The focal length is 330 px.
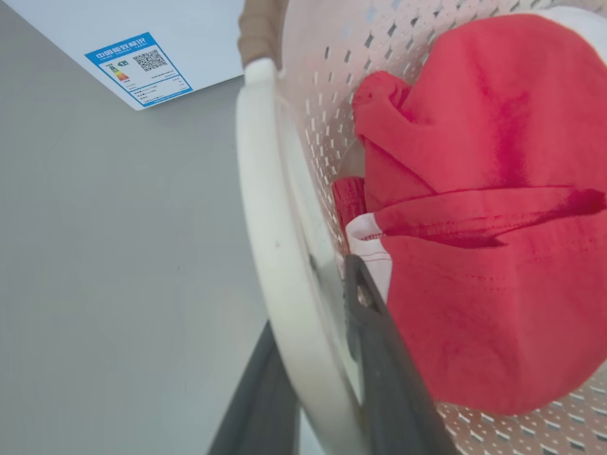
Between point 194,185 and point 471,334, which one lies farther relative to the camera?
point 194,185

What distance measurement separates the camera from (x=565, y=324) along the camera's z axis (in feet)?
0.434

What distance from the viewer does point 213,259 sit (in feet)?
0.816

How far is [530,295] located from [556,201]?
0.148 feet

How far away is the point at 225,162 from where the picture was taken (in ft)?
0.832

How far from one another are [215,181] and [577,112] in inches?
8.93

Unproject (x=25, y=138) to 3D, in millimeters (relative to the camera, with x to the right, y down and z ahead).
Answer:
(-223, -72, 274)

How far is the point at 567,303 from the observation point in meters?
0.132

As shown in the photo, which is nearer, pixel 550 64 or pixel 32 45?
pixel 550 64

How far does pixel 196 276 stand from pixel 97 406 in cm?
11.6

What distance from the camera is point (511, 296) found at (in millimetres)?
120

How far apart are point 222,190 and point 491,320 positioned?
0.197 m

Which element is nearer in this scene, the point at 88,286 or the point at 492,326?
the point at 492,326

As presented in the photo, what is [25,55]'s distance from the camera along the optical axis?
0.892 ft

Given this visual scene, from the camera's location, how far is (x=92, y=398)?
248 millimetres

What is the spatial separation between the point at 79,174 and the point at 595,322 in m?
0.342

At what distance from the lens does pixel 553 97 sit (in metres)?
0.138

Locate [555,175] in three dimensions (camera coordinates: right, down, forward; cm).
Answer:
(11.5, -2.4, 13.8)

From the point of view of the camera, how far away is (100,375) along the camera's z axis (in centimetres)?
24.8

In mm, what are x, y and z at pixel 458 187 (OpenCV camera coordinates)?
(66, -17, 134)
